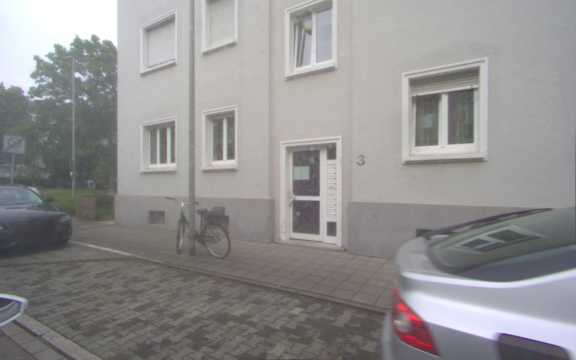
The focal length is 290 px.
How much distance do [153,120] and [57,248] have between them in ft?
14.6

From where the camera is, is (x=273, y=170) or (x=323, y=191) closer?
(x=323, y=191)

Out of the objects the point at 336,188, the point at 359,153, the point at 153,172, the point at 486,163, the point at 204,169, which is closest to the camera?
the point at 486,163

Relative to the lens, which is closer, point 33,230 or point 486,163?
point 486,163

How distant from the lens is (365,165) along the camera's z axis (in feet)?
19.1

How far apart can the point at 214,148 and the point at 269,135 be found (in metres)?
2.05

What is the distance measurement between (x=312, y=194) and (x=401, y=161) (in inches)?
82.5

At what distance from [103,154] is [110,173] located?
6384 millimetres

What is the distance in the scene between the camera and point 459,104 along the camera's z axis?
538 centimetres

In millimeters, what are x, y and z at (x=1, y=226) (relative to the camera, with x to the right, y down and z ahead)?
(-5613, 766, 5752)

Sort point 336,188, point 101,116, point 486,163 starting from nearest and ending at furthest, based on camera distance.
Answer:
point 486,163 < point 336,188 < point 101,116

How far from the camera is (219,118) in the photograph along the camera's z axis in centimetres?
813

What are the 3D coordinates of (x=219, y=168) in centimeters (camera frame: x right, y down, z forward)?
(-183, -44, 779)

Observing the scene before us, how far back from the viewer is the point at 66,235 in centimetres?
671

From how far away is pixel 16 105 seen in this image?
34.1 meters

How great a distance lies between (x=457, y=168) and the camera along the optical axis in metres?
4.99

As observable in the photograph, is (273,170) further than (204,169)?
No

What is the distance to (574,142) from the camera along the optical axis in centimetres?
422

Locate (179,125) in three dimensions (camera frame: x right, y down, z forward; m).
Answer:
(-3.22, -1.70, 8.73)

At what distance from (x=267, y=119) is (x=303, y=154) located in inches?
46.9

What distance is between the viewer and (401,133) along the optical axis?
5470 millimetres

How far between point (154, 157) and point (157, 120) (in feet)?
4.43

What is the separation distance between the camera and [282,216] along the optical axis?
695 cm
